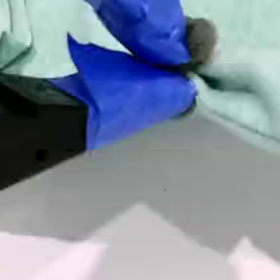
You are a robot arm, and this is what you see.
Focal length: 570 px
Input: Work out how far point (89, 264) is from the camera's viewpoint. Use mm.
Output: 198 mm
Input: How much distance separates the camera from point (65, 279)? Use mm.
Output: 202 mm
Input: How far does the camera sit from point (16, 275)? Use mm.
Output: 213 mm
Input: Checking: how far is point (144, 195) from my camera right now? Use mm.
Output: 193 mm
